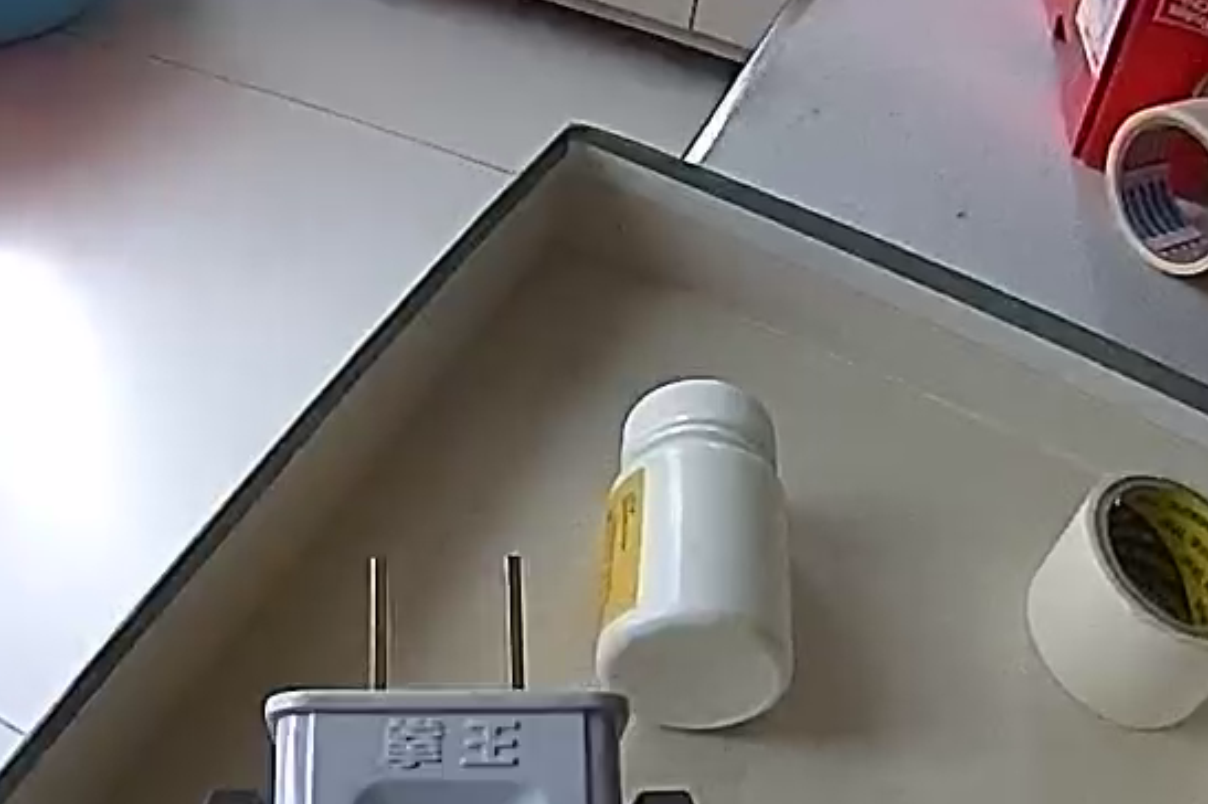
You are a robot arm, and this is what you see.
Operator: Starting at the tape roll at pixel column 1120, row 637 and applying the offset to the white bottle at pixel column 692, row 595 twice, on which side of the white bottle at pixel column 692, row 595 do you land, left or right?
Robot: Left
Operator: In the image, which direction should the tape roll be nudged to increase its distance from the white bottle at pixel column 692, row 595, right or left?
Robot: Right
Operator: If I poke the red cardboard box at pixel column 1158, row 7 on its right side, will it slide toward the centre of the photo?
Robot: Yes
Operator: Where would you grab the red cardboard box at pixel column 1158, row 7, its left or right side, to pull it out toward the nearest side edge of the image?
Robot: Right
